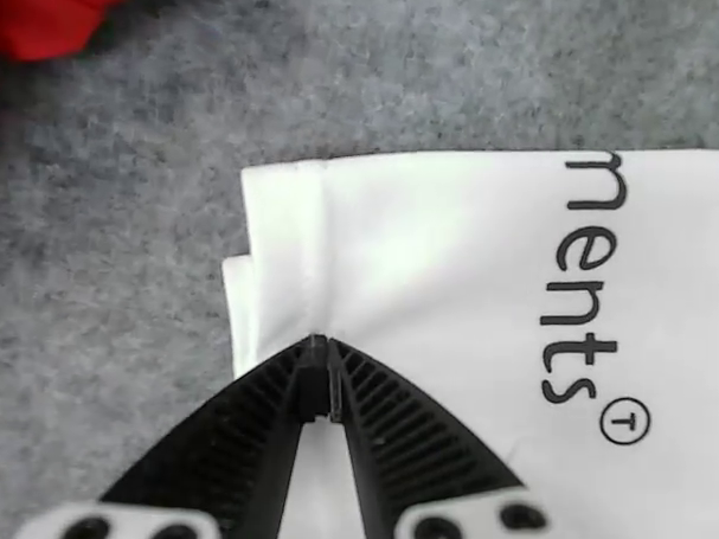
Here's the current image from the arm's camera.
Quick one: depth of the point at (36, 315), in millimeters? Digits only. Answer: 120
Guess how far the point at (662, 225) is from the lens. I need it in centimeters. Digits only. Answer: 12.4
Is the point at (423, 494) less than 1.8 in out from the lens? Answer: no
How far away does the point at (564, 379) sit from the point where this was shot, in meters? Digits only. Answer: 0.127
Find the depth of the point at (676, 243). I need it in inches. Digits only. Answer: 4.9
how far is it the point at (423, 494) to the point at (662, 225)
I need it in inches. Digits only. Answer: 3.3
